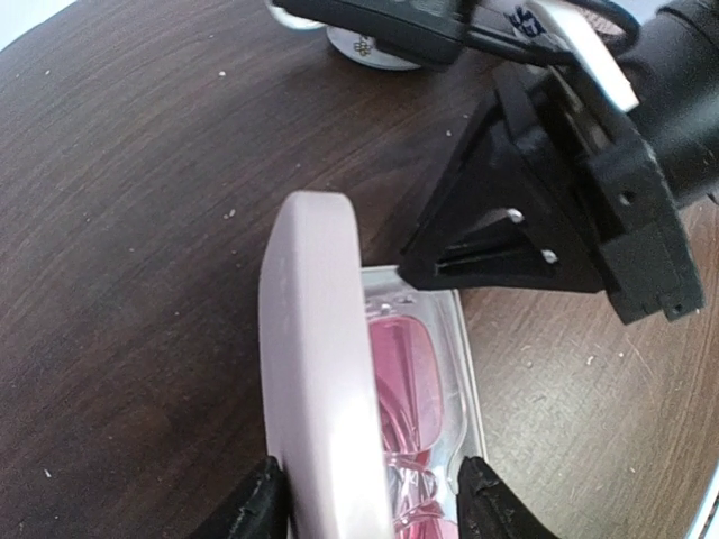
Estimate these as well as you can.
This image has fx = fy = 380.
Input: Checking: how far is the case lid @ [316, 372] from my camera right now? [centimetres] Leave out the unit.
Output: 8.1
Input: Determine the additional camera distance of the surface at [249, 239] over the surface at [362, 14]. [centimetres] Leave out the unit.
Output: 9.7
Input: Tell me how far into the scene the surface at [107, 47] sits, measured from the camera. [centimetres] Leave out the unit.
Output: 21.8
